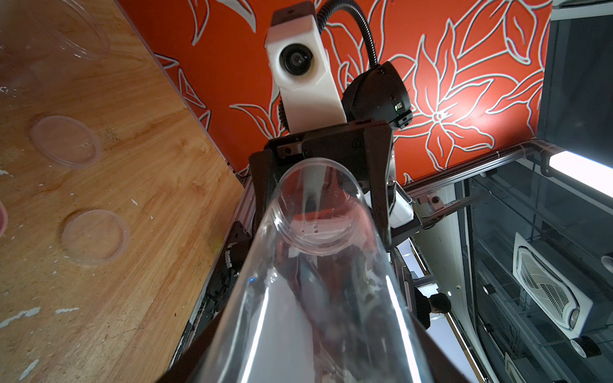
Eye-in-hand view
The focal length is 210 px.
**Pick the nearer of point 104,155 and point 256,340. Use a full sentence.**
Of point 104,155 and point 256,340, the lower depth value goes to point 256,340.

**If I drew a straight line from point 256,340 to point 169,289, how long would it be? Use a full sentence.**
The 3D distance between point 256,340 and point 169,289 comes to 358 millimeters.

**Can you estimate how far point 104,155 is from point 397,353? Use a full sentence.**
The distance separating point 397,353 and point 104,155 is roughly 432 millimeters.

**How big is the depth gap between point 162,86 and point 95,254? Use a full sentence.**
With point 95,254 set to zero depth, point 162,86 sits at 223 millimeters.

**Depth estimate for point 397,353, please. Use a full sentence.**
Measured from the camera, point 397,353 is 69 millimeters away.

